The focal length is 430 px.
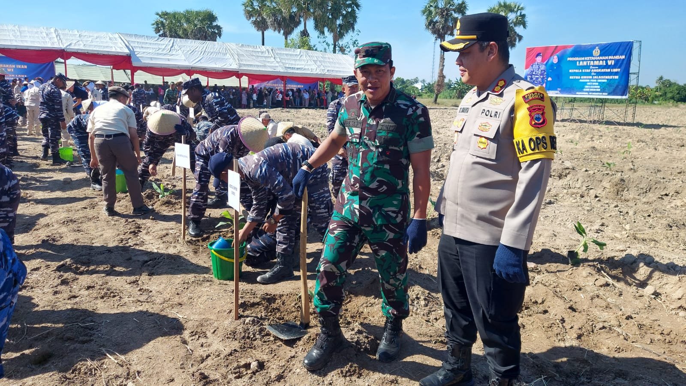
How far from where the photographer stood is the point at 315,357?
9.43ft

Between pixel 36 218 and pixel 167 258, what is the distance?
3.03 m

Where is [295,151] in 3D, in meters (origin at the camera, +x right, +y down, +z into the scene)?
(-0.47, -0.40, 4.21)

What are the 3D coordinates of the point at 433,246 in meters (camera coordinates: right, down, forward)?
(1.12, 0.67, 5.34)

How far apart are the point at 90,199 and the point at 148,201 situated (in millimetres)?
1149

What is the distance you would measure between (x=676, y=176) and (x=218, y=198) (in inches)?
351

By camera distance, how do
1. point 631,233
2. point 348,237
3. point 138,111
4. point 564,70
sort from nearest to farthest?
point 348,237 < point 631,233 < point 138,111 < point 564,70

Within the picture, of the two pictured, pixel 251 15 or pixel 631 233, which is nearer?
pixel 631 233

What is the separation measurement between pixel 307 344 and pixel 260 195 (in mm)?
1517

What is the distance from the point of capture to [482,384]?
2791 mm

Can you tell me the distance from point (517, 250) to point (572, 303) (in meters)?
2.46

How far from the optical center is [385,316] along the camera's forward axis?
10.6 ft

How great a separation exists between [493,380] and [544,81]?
74.7 ft

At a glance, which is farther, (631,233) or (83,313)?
(631,233)

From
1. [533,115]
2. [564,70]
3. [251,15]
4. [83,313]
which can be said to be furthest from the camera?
[251,15]

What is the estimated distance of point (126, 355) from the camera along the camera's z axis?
3.16 m

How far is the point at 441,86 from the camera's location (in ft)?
129

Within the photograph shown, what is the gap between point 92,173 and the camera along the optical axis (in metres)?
8.00

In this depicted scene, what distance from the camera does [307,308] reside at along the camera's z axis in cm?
333

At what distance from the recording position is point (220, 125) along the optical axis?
6.69m

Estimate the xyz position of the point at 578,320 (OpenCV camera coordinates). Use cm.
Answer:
(203, 110, 371)

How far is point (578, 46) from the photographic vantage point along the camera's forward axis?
20.4 metres

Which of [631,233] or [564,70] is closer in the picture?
[631,233]
